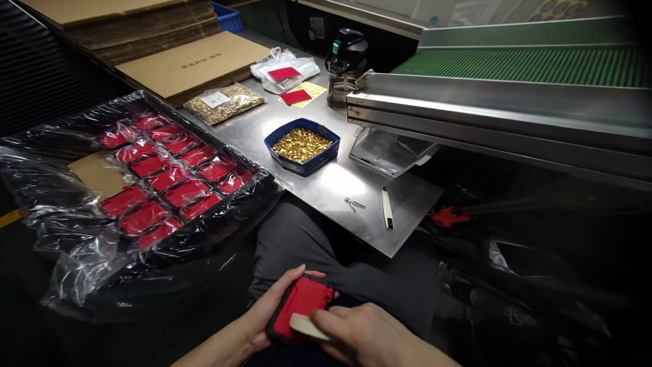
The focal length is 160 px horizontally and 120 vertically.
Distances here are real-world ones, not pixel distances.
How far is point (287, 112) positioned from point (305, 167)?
1.088 feet

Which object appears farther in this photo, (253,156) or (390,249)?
(253,156)

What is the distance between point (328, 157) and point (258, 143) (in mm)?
233

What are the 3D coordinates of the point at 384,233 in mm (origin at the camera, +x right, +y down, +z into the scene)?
(148, 162, 384)

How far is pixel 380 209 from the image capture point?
411 mm

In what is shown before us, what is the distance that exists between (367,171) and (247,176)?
1.088 feet

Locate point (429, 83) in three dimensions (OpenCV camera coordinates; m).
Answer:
(0.199, -0.249, 0.297)

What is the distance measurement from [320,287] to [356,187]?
0.304 metres

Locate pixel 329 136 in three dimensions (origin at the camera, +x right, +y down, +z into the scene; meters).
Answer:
(0.017, -0.173, 0.441)

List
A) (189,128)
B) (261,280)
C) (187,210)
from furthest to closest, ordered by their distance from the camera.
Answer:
(189,128) → (187,210) → (261,280)

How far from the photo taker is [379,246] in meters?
0.372

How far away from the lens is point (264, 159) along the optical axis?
1.531 ft

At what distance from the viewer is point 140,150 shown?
1.450 feet

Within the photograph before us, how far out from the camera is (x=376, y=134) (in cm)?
49.7

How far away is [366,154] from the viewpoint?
0.463 metres

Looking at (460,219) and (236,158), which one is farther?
(460,219)

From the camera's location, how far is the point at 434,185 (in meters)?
0.456

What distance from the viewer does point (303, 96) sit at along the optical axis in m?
0.587

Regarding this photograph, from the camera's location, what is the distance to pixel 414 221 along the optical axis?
400mm

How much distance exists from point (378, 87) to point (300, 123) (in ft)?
0.703

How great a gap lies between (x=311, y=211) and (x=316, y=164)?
174mm

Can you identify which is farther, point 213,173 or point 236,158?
point 213,173

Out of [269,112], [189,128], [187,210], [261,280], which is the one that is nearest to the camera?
[261,280]
